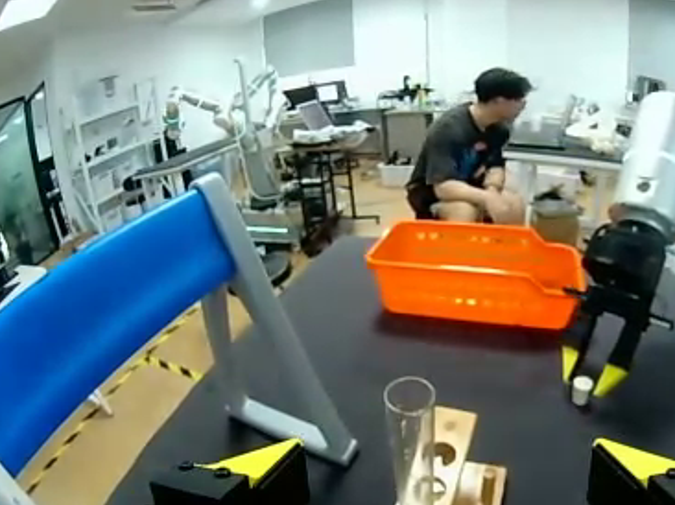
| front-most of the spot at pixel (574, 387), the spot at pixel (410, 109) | The spot at pixel (574, 387) |
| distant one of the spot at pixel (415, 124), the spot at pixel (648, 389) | The spot at pixel (415, 124) |
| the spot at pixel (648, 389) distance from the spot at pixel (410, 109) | 3855 mm |
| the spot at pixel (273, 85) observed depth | 3288 mm |
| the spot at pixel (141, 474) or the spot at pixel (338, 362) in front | The spot at pixel (141, 474) |
